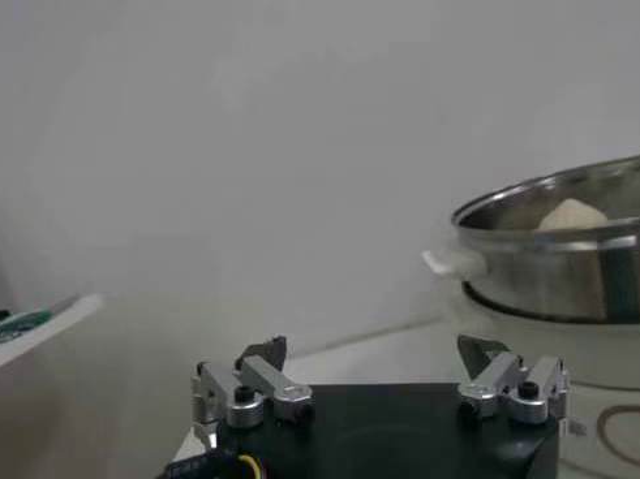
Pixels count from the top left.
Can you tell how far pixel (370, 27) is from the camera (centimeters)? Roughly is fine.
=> 65 cm
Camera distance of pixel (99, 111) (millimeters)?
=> 695 mm
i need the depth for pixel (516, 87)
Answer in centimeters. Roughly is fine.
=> 66 cm
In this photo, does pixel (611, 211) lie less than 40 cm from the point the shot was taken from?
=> no
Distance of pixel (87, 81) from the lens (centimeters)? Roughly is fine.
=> 69 cm
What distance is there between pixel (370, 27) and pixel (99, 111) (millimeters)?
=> 442 mm
